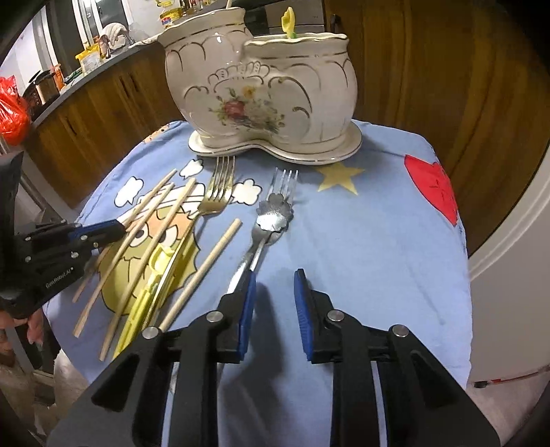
As for the surface at x=422, y=297 and the surface at x=258, y=230, the farther away is the surface at x=258, y=230.
Looking through the camera, the surface at x=194, y=268 is about 5.7 in away.
Seen from the camera, the surface at x=212, y=185 lies at a depth of 7.5 in.
Of the silver handles seen at x=254, y=248 and the surface at x=305, y=292, the one with the larger depth is the silver handles seen at x=254, y=248.
